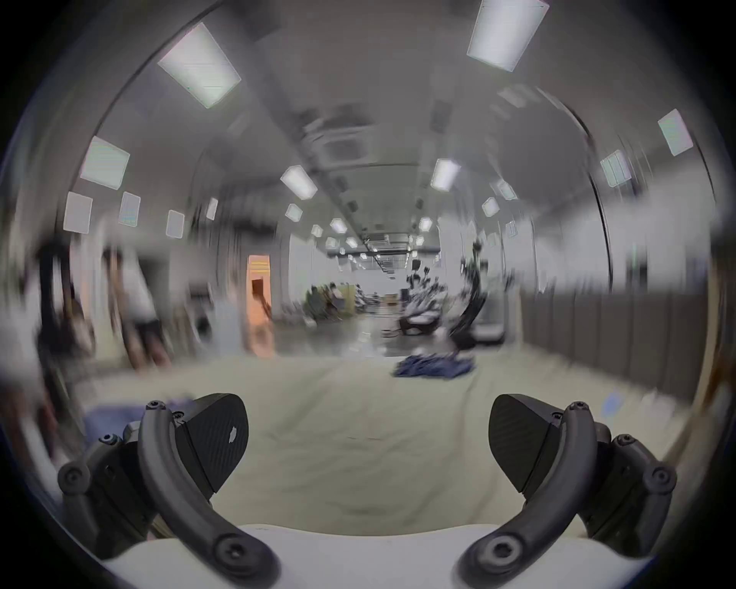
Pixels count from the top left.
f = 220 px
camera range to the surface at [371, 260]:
521.3 cm
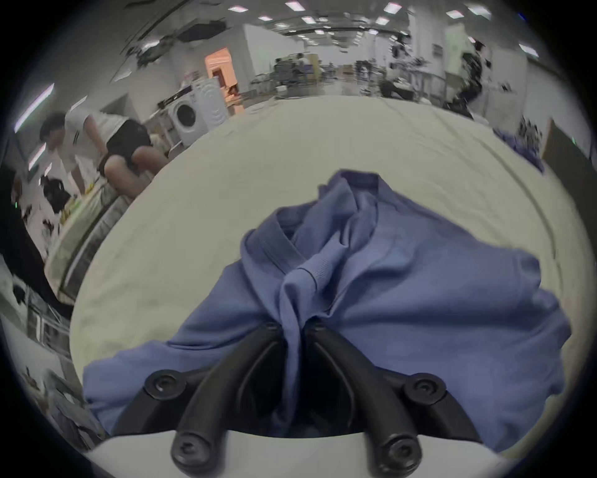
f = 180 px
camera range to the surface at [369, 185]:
19.5 cm
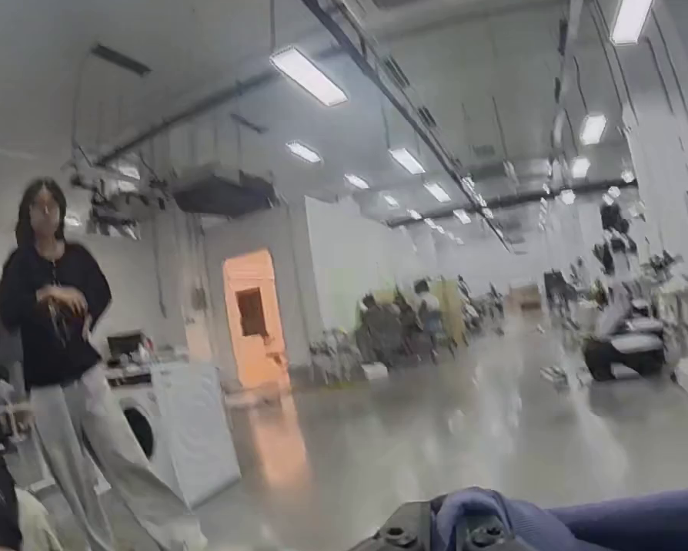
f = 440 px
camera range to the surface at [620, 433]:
205.3 cm
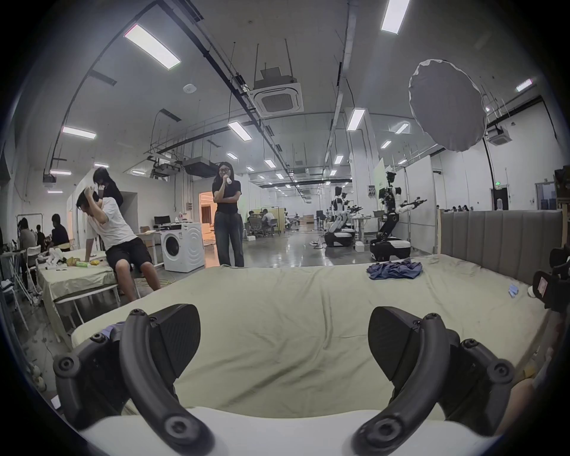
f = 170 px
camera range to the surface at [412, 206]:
223.3 cm
